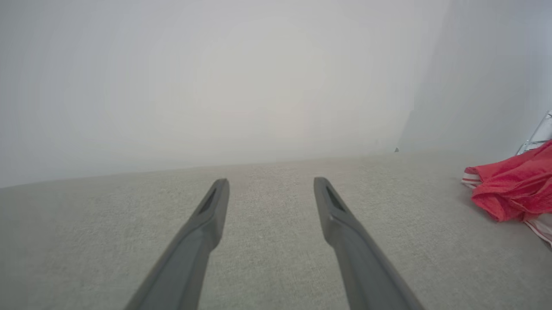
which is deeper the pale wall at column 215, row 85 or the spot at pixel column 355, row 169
the pale wall at column 215, row 85
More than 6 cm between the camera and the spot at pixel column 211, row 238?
yep
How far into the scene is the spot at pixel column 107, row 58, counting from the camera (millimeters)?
~377 mm
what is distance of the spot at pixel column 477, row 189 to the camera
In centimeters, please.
~27.5 cm
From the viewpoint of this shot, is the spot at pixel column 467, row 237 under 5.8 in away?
nope
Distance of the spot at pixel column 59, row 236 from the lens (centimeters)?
~21.1 cm
